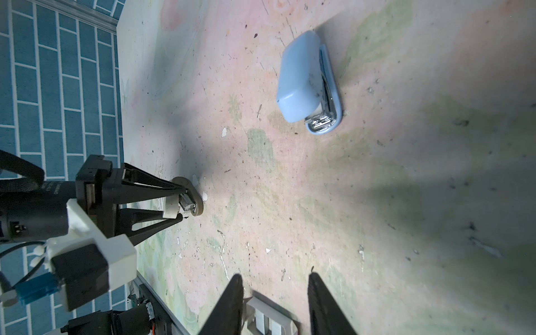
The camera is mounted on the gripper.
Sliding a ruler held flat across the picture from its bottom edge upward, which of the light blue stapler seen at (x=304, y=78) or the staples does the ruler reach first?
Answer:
The staples.
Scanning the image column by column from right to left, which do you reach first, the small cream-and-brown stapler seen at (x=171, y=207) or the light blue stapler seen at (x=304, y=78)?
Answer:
The light blue stapler.
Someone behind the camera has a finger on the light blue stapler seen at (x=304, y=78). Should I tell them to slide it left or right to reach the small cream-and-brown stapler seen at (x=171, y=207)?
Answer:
Left.
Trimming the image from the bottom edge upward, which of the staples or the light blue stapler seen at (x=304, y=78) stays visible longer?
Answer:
The light blue stapler.
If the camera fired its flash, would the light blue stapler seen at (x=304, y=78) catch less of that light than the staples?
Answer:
No.
